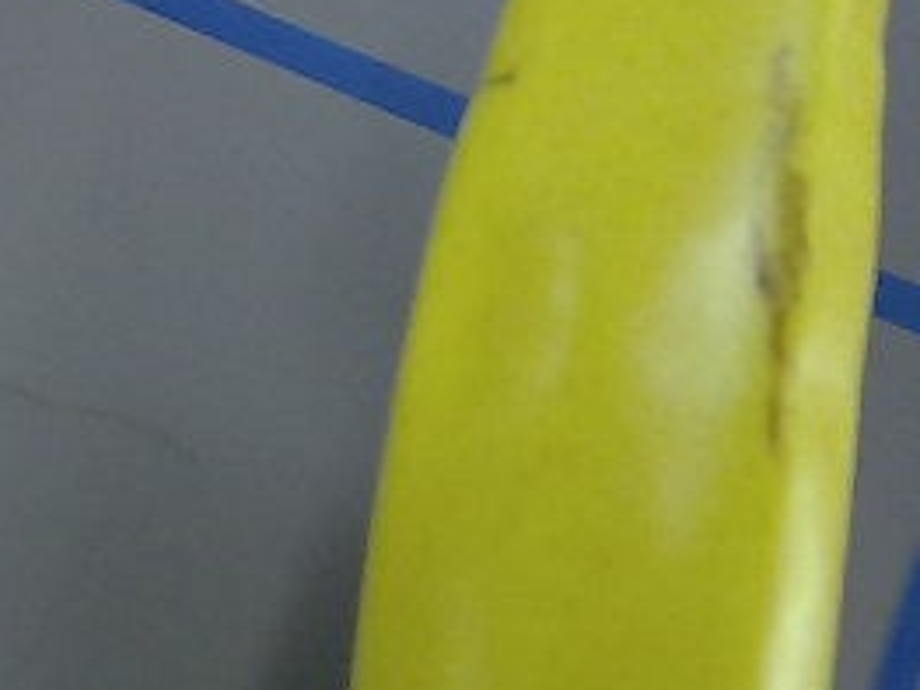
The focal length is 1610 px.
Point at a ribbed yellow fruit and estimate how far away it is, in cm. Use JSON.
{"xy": [613, 492], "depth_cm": 12.0}
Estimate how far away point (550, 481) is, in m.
0.12
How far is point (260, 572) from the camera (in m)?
0.36
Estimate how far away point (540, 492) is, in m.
0.12
